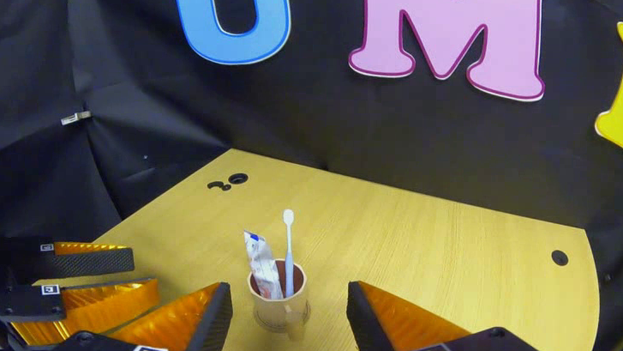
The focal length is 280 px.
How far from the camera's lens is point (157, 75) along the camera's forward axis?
0.627 metres

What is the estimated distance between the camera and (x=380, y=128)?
21.59 inches

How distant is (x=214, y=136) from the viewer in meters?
0.778

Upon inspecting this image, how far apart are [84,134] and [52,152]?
0.467 ft

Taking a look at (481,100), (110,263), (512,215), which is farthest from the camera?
(512,215)

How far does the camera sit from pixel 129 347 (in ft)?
0.206

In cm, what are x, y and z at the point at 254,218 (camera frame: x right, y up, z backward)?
(-12.2, -10.5, -57.4)

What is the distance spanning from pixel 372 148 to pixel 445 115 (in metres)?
0.186

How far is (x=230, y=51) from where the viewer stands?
53.0cm

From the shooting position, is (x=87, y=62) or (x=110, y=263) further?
(x=87, y=62)

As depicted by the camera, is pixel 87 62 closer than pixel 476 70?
No

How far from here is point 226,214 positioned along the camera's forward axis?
587 millimetres

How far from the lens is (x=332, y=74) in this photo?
19.84 inches

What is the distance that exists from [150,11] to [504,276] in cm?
100.6

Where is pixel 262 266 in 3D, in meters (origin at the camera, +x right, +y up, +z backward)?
(-0.059, -0.130, -0.326)

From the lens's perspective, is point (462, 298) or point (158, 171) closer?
point (462, 298)

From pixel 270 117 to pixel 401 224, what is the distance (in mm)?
414

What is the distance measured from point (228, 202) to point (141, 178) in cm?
52.5

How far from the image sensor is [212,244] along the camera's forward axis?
0.500 metres

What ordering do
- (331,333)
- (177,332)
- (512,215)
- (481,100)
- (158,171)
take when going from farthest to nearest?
(158,171)
(512,215)
(481,100)
(331,333)
(177,332)

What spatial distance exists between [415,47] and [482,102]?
0.165 meters

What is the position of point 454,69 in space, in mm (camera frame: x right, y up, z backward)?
(252, 202, -398)

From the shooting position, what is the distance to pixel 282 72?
0.542m
